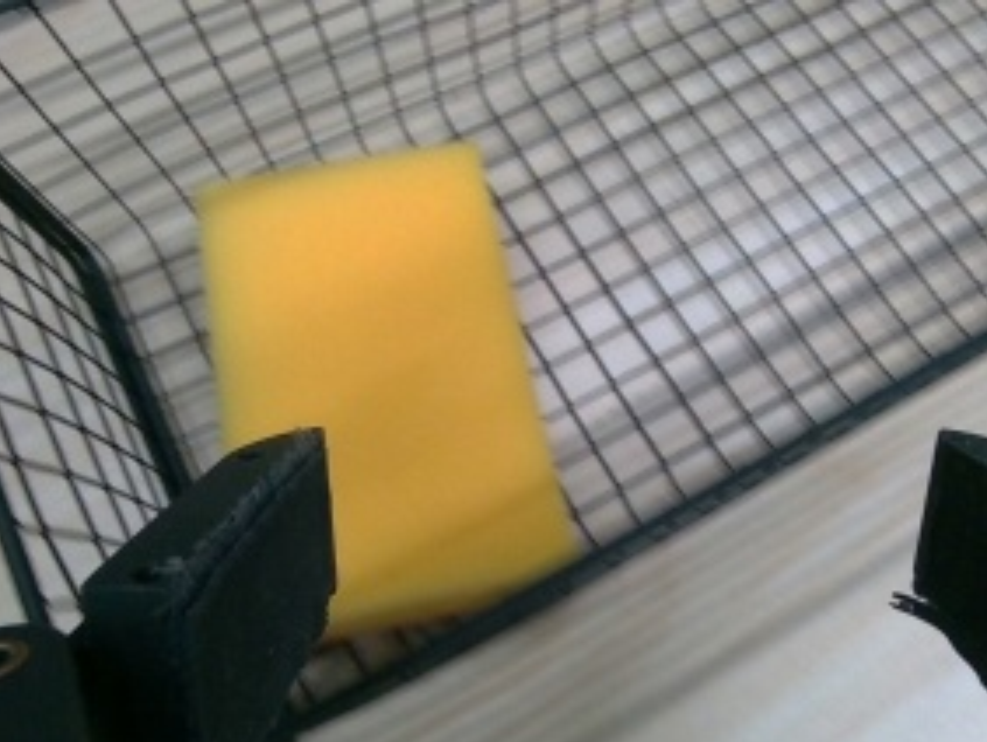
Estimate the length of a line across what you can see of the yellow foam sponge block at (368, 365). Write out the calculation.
Physical span: about 11.5 cm
Edges: (320, 170), (432, 619)
Span in pixels = sqrt((432 - 320)^2 + (619 - 170)^2) = 463 px
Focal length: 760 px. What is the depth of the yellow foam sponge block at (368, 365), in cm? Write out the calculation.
Distance from the camera = focal length * physical span / span in pixels = 760 * 11.5 / 463 = 18.9 cm
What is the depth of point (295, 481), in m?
0.083
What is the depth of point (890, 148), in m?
0.228
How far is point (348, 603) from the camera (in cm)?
16.8
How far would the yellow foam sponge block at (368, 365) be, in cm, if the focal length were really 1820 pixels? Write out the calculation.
Distance from the camera = focal length * physical span / span in pixels = 1820 * 11.5 / 463 = 45.2 cm
